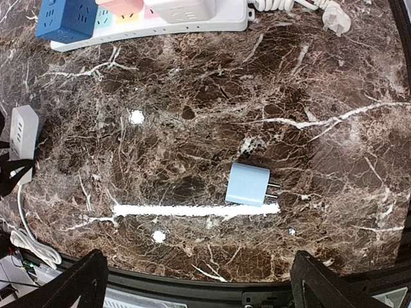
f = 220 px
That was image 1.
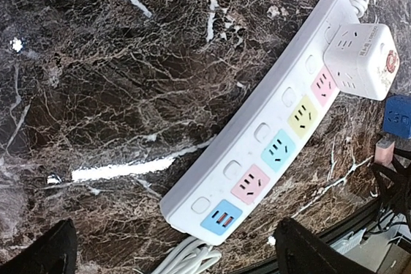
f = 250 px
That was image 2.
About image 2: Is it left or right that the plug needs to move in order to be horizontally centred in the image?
left
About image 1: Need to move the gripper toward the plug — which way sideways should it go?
right
